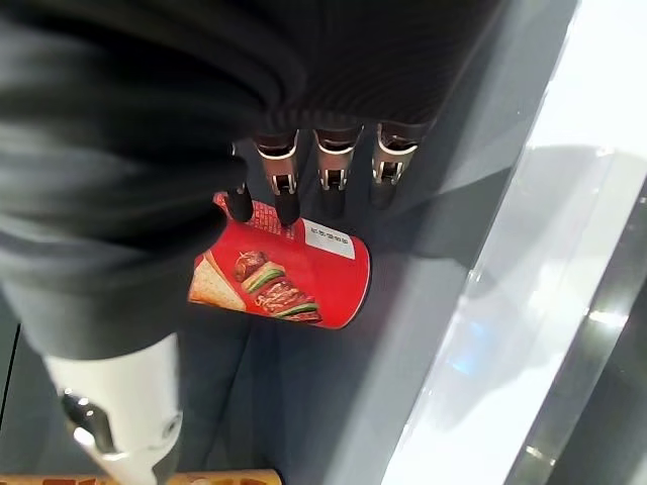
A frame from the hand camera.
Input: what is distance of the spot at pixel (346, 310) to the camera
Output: 0.20m
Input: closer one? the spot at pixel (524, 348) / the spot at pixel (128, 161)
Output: the spot at pixel (128, 161)
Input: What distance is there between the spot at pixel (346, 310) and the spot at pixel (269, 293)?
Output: 0.05m
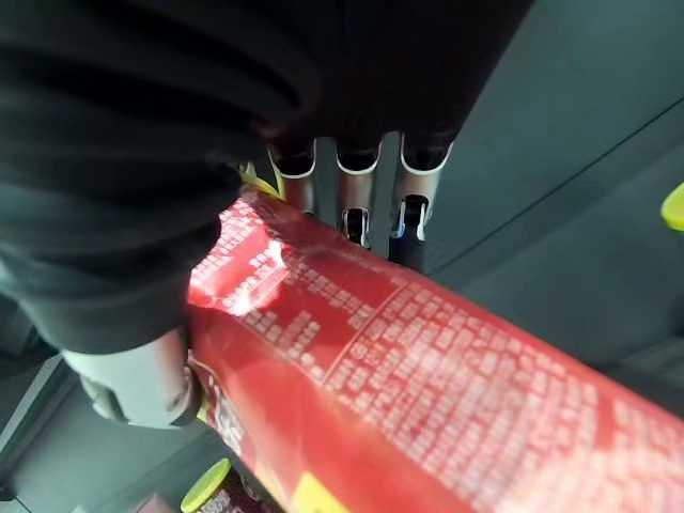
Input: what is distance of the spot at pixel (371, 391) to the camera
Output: 0.07m
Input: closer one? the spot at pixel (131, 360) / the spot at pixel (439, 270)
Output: the spot at pixel (131, 360)
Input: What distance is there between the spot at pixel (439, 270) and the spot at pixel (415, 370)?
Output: 0.39m
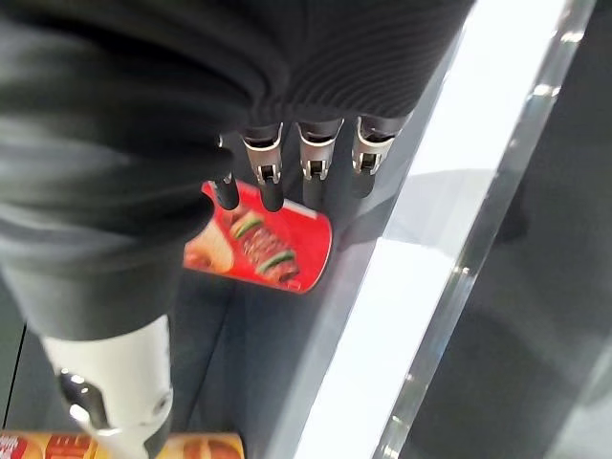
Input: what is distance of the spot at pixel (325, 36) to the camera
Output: 0.05m
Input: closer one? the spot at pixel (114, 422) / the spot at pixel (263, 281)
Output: the spot at pixel (114, 422)
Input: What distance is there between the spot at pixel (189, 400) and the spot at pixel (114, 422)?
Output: 0.43m
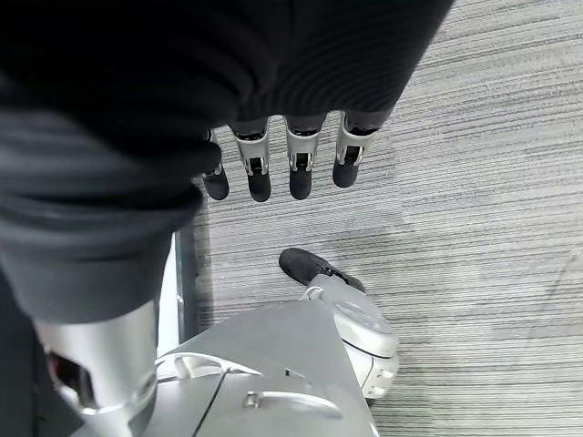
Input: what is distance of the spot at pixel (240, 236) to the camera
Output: 0.63m
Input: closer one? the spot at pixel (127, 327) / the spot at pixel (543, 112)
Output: the spot at pixel (127, 327)
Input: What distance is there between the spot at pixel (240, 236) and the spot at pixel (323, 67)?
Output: 0.57m
